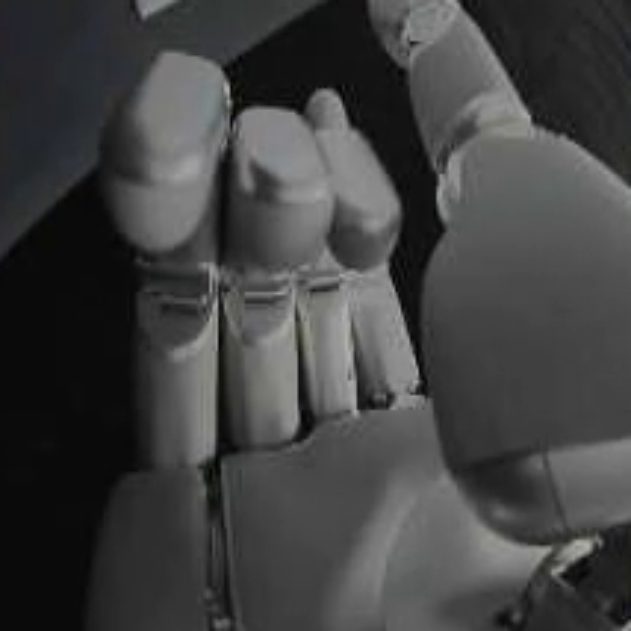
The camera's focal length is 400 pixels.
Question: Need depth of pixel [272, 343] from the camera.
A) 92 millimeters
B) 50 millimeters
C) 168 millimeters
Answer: A

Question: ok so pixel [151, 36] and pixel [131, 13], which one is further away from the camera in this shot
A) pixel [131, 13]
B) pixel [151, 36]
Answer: B

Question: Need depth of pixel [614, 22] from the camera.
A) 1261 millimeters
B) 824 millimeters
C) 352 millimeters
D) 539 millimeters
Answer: A

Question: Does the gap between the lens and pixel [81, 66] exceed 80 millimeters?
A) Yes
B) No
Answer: A

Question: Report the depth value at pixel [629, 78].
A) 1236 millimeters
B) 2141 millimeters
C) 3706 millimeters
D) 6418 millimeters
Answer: A

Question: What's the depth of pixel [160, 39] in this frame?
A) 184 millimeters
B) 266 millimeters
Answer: A

